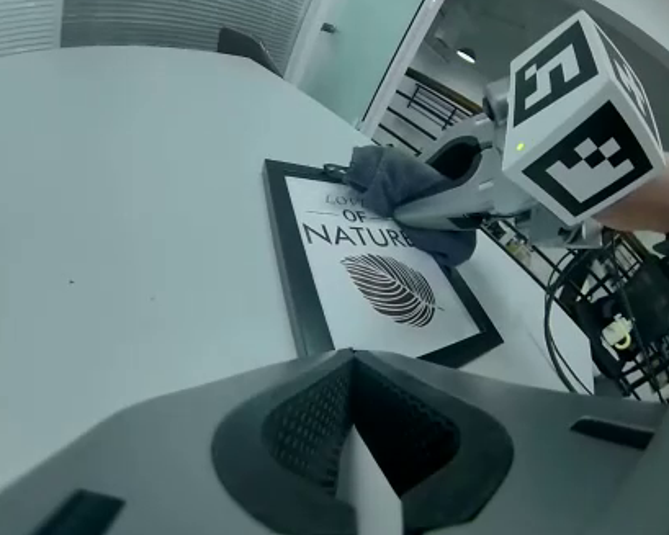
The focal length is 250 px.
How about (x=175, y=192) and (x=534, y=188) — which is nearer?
(x=534, y=188)

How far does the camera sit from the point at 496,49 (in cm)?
308.0

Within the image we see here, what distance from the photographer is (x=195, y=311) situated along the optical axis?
0.361 ft

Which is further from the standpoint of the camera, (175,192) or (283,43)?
(283,43)

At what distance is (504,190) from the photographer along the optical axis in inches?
5.00

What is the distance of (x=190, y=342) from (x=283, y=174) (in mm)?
153

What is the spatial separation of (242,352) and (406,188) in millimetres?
163

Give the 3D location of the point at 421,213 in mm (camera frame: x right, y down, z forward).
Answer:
(70, -43, 188)

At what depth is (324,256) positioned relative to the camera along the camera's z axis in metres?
0.162

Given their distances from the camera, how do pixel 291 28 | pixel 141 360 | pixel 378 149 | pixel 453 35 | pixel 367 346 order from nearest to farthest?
1. pixel 141 360
2. pixel 367 346
3. pixel 378 149
4. pixel 291 28
5. pixel 453 35

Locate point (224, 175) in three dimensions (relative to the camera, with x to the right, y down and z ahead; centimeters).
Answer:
(-9.0, -7.2, 18.4)

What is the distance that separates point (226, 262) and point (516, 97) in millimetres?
186

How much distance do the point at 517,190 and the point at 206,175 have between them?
217 millimetres

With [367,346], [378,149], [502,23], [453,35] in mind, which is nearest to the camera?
[367,346]

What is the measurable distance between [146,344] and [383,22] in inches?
102.25

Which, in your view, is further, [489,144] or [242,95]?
[242,95]

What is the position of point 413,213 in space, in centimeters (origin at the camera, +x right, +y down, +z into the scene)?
(6.5, -4.4, 19.5)

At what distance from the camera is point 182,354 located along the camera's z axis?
9.6 cm

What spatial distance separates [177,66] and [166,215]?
0.446 m

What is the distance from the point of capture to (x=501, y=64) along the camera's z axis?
320.3 cm

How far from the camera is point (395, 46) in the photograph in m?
1.568

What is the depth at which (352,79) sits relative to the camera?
1929 mm

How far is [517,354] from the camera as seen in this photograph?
187mm
